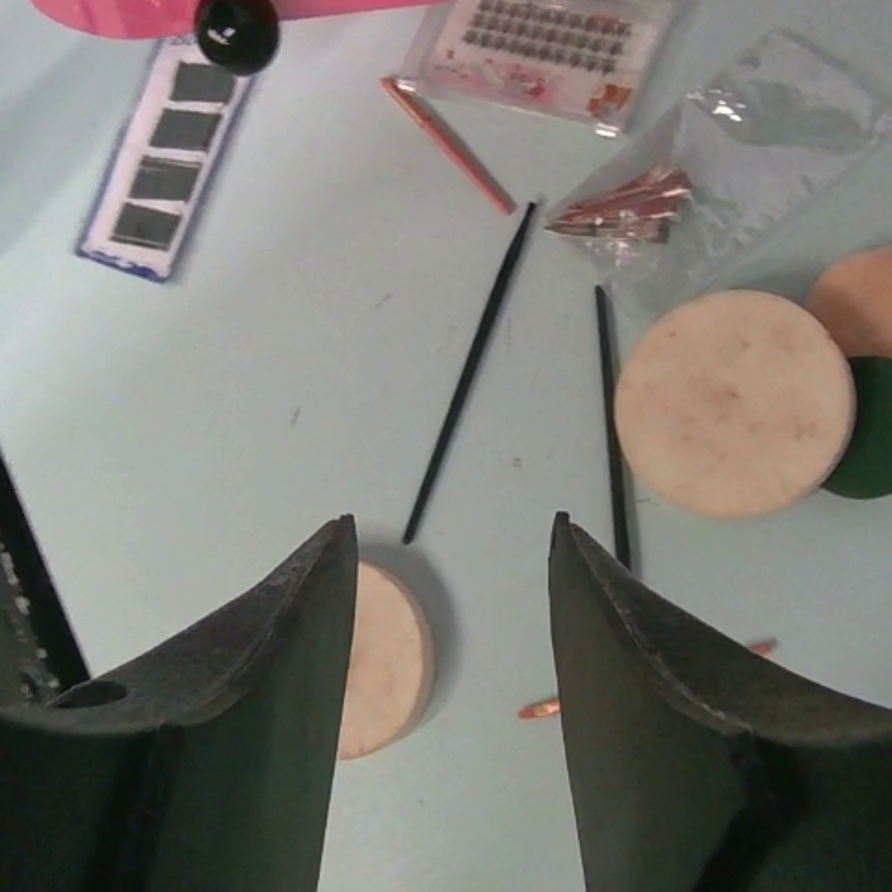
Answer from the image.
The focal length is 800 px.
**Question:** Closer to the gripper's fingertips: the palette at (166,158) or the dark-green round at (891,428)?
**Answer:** the dark-green round

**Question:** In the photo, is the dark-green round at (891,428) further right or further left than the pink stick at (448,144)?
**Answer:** right

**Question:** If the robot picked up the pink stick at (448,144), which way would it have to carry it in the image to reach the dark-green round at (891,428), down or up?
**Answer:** down

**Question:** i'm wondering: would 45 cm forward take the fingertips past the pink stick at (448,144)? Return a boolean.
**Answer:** true

